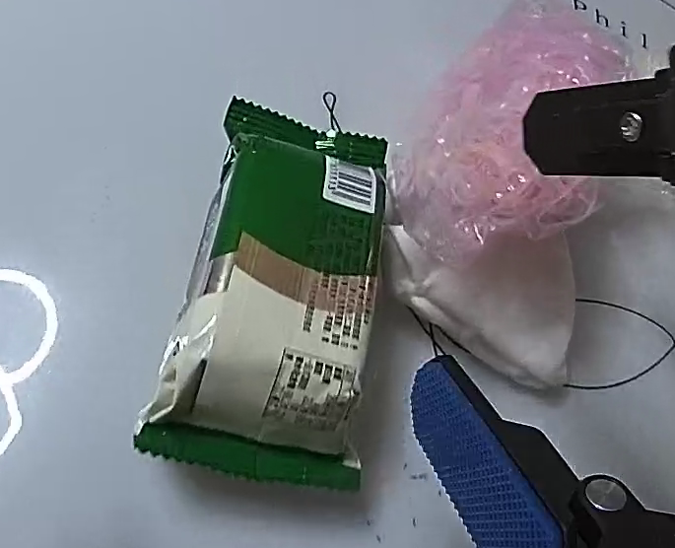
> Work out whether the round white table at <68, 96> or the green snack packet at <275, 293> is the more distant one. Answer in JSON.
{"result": "round white table"}
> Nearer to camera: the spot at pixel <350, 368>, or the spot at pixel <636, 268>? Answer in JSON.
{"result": "spot at pixel <350, 368>"}
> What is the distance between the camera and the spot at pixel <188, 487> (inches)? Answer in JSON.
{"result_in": 6}
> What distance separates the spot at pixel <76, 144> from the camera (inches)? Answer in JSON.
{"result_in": 8}
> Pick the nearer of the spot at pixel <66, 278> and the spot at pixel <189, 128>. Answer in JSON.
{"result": "spot at pixel <66, 278>"}
